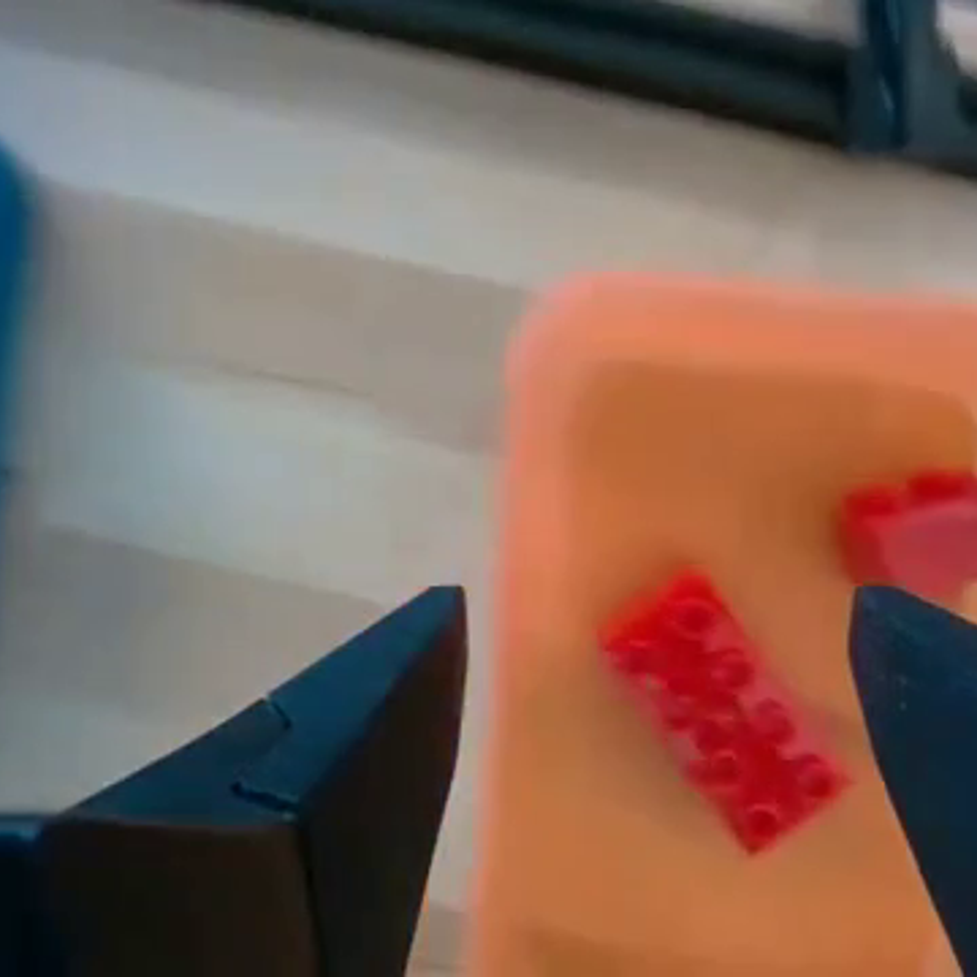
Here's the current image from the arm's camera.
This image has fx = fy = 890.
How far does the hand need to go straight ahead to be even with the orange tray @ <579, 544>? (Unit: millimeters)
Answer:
114
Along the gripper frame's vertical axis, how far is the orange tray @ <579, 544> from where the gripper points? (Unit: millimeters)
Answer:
down by 39
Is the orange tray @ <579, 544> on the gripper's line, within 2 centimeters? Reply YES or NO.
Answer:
NO
